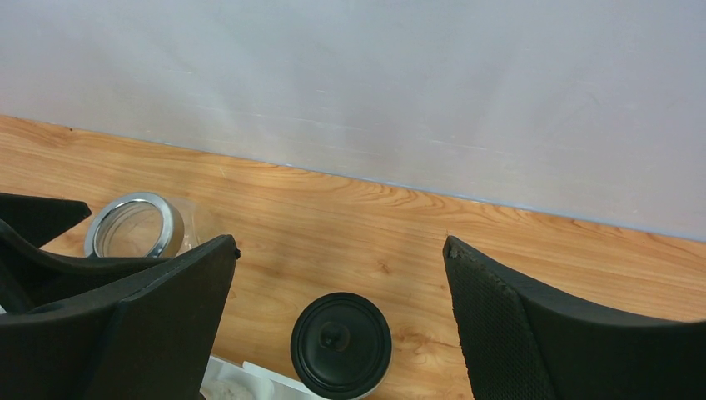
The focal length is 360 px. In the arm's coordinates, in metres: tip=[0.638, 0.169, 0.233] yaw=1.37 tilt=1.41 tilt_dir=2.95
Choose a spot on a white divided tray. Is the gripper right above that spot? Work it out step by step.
White divided tray: at (256, 381)
Spot straight below the gripper: (350, 302)
Offset right in the picture ≈ -0.086 m
Offset up in the picture ≈ -0.038 m
Picture right, in the arm's axes = (cos(yaw), sin(yaw)) = (cos(1.37), sin(1.37)) = (0.199, 0.980)
Picture up, in the arm's axes = (-sin(yaw), cos(yaw)) = (-0.980, 0.199)
Move = offset right × picture right + offset up × picture up = -0.086 × (0.199, 0.980) + (-0.038) × (-0.980, 0.199) = (0.020, -0.092) m
Goal = tip + move = (0.638, 0.169) + (0.020, -0.092) = (0.658, 0.077) m
Length of the move = √(0.020² + (-0.092)²) = 0.094 m
Lined up (within 0.02 m)? 0.094 ≥ 0.02, so no
